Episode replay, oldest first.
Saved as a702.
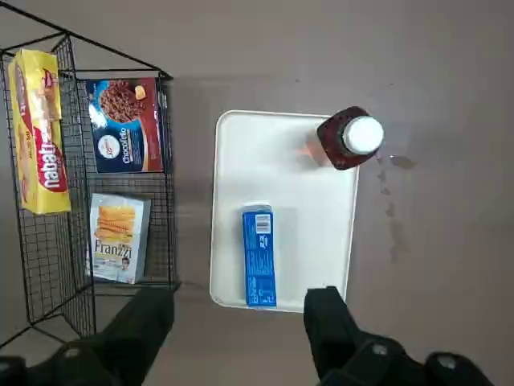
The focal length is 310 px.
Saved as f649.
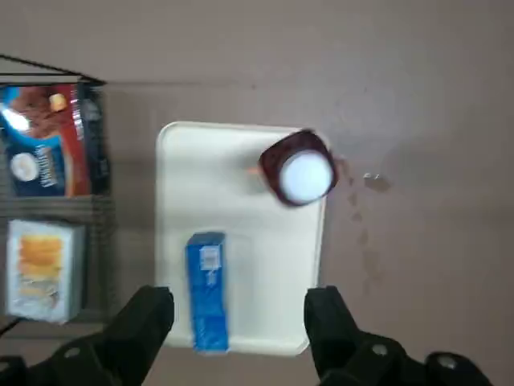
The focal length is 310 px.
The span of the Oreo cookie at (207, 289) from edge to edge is 55 mm.
